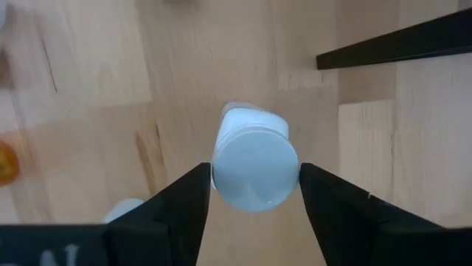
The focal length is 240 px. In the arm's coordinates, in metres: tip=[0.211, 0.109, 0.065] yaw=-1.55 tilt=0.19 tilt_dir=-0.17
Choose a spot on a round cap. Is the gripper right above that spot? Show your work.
Round cap: at (222, 174)
Going straight down, the gripper lands at: (258, 173)
Offset right in the picture ≈ -0.016 m
Offset up in the picture ≈ 0.004 m
Picture right, in the arm's axes = (cos(yaw), sin(yaw)) = (cos(-1.55), sin(-1.55)) = (0.021, -1.000)
Picture up, in the arm's axes = (-sin(yaw), cos(yaw)) = (1.000, 0.021)
Move = offset right × picture right + offset up × picture up = -0.016 × (0.021, -1.000) + 0.004 × (1.000, 0.021) = (0.004, 0.016) m
Target = tip + move = (0.211, 0.109) + (0.004, 0.016) = (0.215, 0.125) m
Distance to move = √(0.004² + 0.016²) = 0.016 m
Lined up (within 0.02 m)? 0.016 < 0.02, so yes
